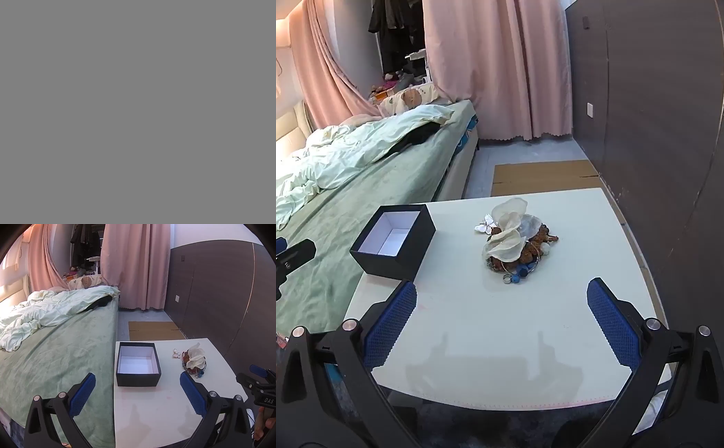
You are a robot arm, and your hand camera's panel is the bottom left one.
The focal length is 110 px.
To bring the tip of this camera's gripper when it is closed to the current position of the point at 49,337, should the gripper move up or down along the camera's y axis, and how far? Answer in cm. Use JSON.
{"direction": "up", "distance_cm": 6.0}

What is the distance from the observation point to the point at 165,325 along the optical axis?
1.473 metres

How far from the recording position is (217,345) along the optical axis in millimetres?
729

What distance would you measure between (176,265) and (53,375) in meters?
1.767

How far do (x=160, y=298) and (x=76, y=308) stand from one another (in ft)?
4.704

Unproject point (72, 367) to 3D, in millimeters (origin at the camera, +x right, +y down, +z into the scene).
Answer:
(-216, 84, 296)

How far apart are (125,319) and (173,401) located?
1431mm

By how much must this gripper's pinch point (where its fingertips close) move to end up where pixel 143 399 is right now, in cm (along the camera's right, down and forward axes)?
(1.4, 10.9, 11.0)

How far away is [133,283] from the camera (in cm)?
146.2

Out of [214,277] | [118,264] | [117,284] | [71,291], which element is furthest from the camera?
[117,284]

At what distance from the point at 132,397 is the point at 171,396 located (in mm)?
104

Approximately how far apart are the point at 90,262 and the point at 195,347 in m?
3.258

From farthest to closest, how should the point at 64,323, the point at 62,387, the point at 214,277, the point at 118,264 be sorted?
the point at 118,264, the point at 214,277, the point at 64,323, the point at 62,387

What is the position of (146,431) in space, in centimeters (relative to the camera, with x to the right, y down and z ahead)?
(1.8, 19.7, 17.2)

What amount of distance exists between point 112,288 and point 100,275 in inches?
36.60

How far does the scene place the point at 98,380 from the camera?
10.88 inches

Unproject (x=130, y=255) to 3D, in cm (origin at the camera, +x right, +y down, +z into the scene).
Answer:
(-11.3, -129.6, 118.3)

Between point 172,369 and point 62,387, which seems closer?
point 62,387

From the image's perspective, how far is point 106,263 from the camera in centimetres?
112.4

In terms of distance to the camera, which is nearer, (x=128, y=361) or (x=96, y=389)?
(x=96, y=389)

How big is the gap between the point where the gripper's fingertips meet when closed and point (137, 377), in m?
0.118

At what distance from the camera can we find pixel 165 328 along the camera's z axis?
4.614ft

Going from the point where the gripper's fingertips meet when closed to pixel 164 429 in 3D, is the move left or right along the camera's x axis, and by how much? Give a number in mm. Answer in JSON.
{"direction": "right", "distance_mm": 61}

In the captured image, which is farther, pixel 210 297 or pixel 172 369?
pixel 210 297

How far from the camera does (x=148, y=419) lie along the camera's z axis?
19.8 centimetres

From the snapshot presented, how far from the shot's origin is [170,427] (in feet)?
0.580

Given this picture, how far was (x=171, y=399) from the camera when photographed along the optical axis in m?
0.240
